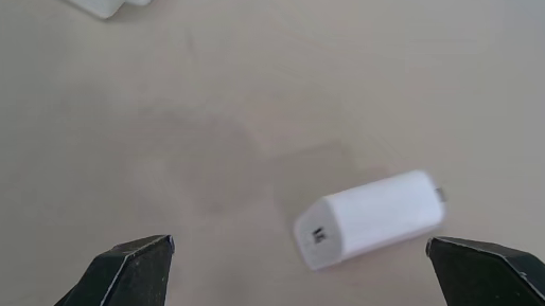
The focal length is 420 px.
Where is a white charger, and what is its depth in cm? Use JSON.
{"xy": [368, 221], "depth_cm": 14.4}
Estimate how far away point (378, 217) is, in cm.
14.6
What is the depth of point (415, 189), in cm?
15.3
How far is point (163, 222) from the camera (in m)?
0.16
